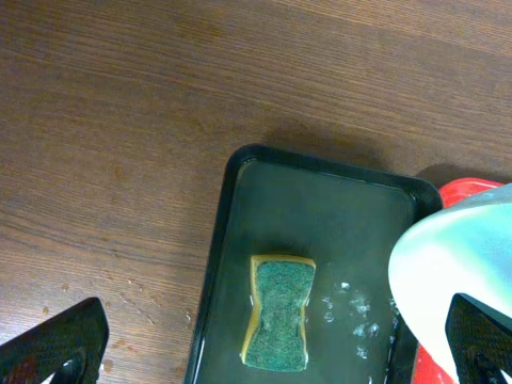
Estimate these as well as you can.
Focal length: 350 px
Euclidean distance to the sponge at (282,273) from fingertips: 20.5cm
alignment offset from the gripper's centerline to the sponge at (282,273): 0.2cm to the right, then 12.1cm down
